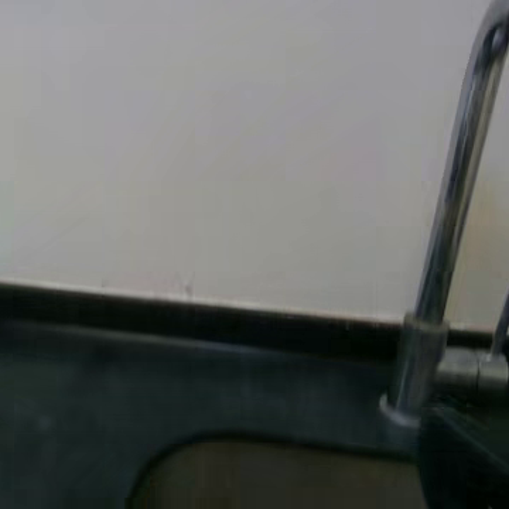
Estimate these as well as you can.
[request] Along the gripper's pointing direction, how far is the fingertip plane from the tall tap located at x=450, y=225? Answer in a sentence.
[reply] The along-axis distance from the fingertips to the tall tap located at x=450, y=225 works out to 26.7 centimetres.
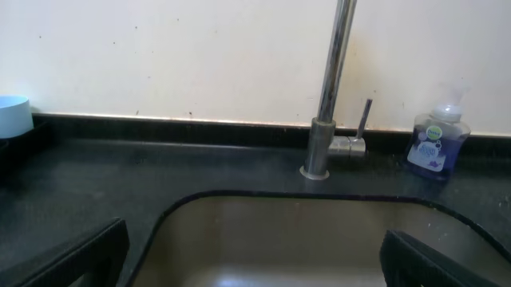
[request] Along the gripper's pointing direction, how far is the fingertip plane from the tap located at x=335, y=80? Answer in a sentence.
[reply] The along-axis distance from the fingertips to the tap located at x=335, y=80 works out to 29.9 centimetres.
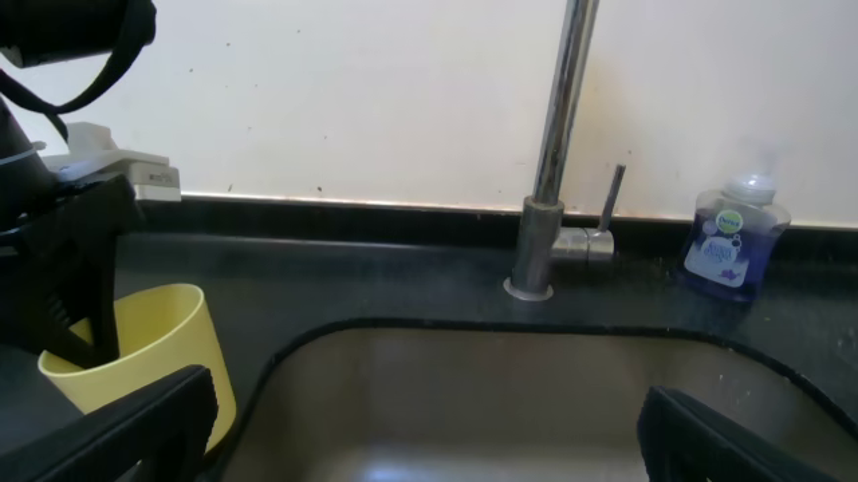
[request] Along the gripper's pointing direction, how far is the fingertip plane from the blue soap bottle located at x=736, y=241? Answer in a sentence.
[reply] The along-axis distance from the fingertips to the blue soap bottle located at x=736, y=241 works out to 31.4 centimetres.
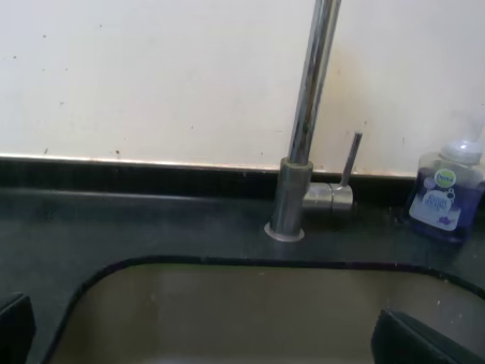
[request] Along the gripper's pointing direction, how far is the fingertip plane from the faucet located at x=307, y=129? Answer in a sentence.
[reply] The along-axis distance from the fingertips to the faucet located at x=307, y=129 works out to 30.0 centimetres.
